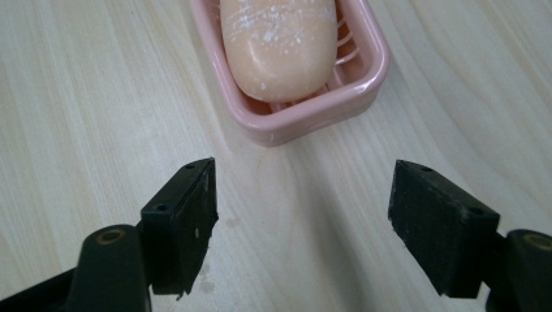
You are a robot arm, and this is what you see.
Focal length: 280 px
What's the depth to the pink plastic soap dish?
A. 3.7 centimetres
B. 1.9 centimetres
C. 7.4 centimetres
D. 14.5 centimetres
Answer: D
